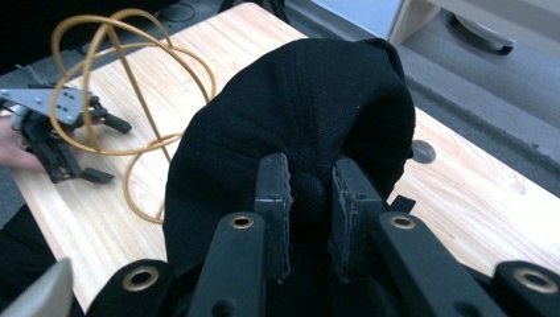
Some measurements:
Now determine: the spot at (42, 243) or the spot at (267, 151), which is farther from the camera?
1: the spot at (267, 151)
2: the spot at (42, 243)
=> 2: the spot at (42, 243)
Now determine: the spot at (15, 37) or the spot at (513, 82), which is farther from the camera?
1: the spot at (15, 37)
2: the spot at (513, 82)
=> 2: the spot at (513, 82)
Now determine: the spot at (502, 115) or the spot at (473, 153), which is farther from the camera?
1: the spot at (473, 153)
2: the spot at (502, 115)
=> 2: the spot at (502, 115)
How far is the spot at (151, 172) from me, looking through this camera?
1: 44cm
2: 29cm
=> 1: 44cm
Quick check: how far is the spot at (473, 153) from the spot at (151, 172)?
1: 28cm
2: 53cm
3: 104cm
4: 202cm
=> 2: 53cm
